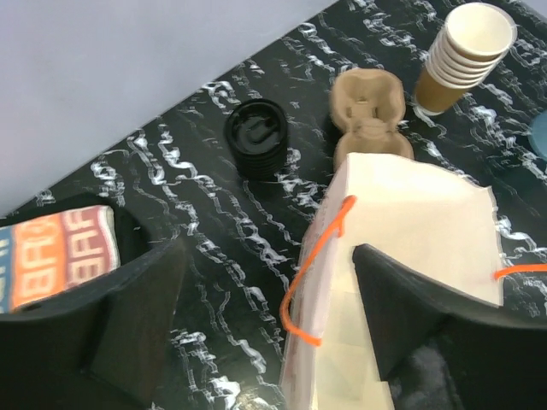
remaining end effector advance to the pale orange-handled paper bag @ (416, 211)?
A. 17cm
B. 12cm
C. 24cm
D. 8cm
D. 8cm
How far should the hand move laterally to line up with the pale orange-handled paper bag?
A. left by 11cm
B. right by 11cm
B. right by 11cm
